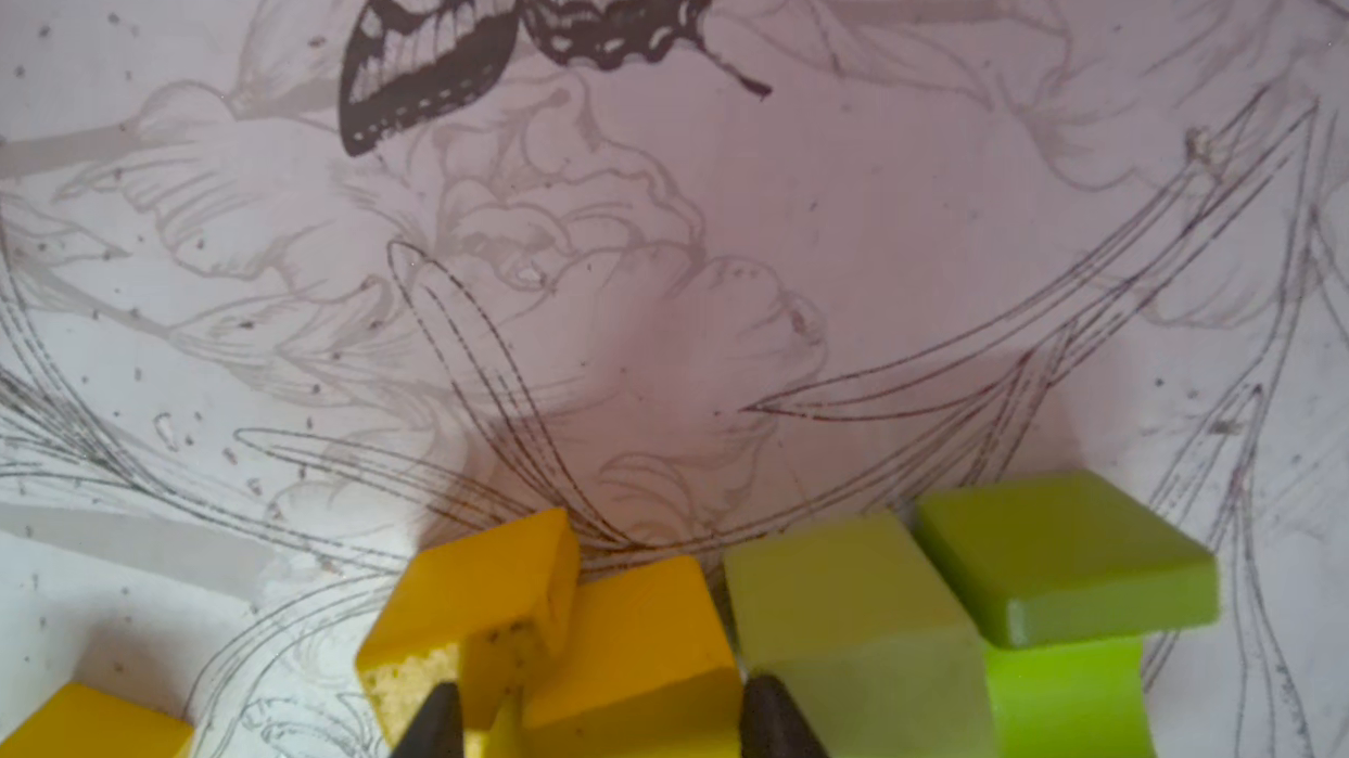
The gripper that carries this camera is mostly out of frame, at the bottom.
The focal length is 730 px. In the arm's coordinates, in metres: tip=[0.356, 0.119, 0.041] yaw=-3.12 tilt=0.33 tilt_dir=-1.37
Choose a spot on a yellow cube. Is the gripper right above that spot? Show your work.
Yellow cube: at (638, 753)
Going straight down, the gripper lands at: (605, 727)
Gap right in the picture ~ 0.005 m
Gap up in the picture ~ -0.001 m
Picture right, in the arm's axes = (cos(yaw), sin(yaw)) = (cos(-3.12), sin(-3.12)) = (-1.000, -0.022)
Picture up, in the arm's axes = (-sin(yaw), cos(yaw)) = (0.022, -1.000)
Move = gap right * picture right + gap up * picture up = 0.005 * (-1.000, -0.022) + (-0.001) * (0.022, -1.000) = (-0.005, 0.001) m
Target = tip + move = (0.356, 0.119) + (-0.005, 0.001) = (0.351, 0.120) m
Distance to move = sqrt((-0.005)**2 + 0.001**2) = 0.005 m
Lined up (within 0.02 m)? 0.005 < 0.02, so yes
